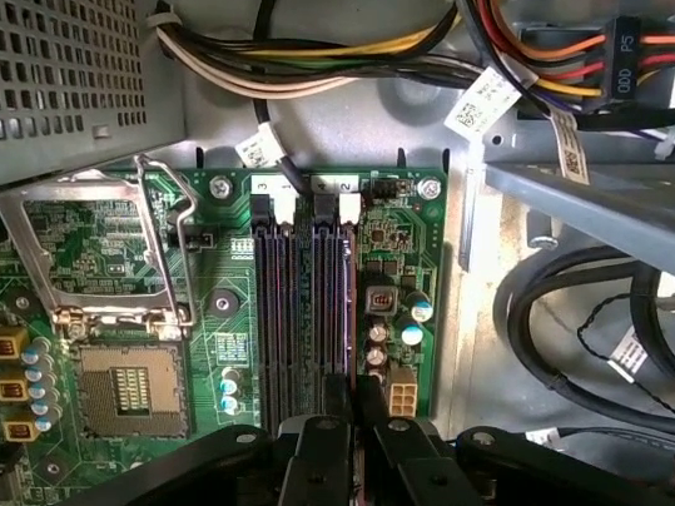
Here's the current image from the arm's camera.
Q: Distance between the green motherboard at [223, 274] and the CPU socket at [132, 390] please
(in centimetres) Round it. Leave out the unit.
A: 6
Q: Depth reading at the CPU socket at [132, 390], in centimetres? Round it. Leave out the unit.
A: 19
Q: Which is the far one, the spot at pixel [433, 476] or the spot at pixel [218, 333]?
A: spot at pixel [218, 333]
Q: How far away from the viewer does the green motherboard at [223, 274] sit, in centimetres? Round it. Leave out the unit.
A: 18
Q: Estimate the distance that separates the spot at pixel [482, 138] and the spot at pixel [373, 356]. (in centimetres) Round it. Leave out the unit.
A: 9
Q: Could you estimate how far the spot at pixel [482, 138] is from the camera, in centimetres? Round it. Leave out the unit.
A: 17
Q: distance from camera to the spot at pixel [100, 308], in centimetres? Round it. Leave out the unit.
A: 17
